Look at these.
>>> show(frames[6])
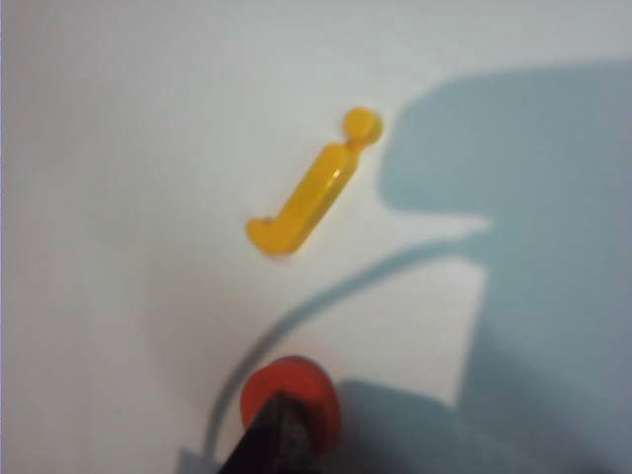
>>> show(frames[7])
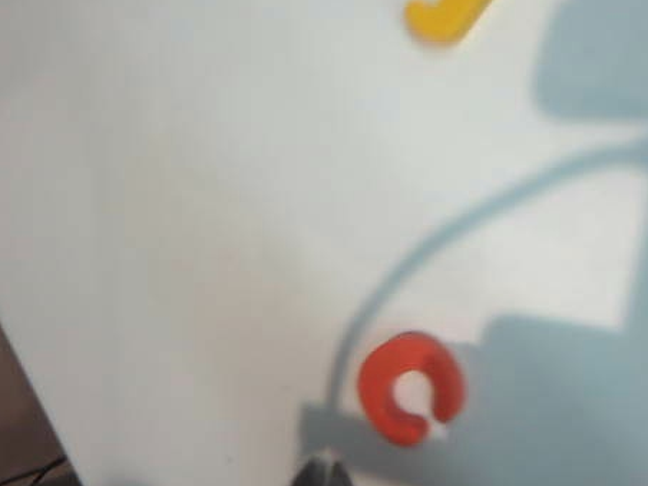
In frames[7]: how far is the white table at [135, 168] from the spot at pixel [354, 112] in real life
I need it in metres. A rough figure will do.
0.07
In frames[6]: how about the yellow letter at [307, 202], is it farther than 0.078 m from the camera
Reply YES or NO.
YES
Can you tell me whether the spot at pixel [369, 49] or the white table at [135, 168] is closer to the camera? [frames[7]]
spot at pixel [369, 49]
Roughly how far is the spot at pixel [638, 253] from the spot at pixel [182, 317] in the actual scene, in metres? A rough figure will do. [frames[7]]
0.12
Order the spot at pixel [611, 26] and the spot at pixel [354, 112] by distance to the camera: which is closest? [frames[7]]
spot at pixel [611, 26]
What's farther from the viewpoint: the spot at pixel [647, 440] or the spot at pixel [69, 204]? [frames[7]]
spot at pixel [69, 204]
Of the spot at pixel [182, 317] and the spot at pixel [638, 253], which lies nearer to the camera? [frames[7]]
spot at pixel [638, 253]
